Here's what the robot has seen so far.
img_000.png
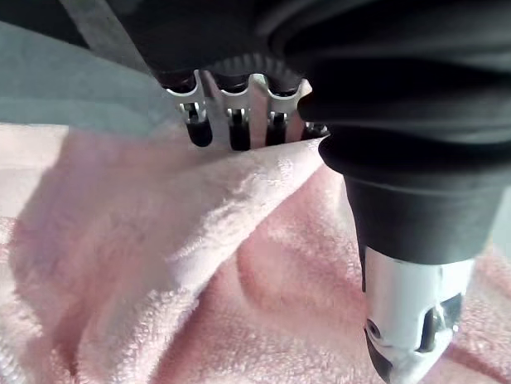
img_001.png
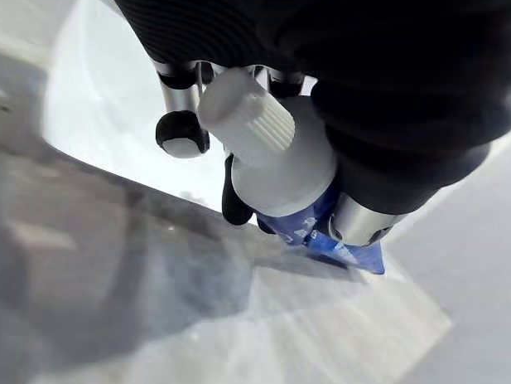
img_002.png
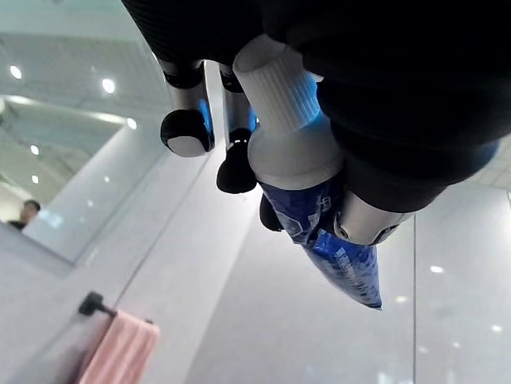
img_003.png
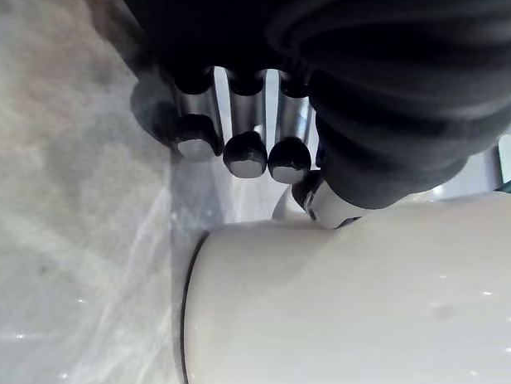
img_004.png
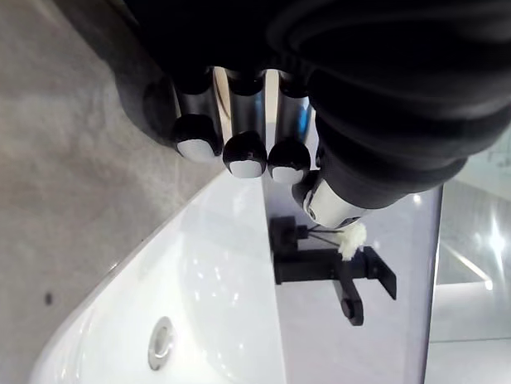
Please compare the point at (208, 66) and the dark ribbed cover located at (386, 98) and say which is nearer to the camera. the dark ribbed cover located at (386, 98)
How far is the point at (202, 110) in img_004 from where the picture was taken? 105 mm
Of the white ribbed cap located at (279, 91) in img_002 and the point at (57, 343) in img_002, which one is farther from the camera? the point at (57, 343) in img_002
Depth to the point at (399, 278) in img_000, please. 72 mm
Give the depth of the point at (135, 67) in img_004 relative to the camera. 83 mm
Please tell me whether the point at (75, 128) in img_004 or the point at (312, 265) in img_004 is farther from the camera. the point at (312, 265) in img_004
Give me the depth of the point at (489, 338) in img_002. 872 mm
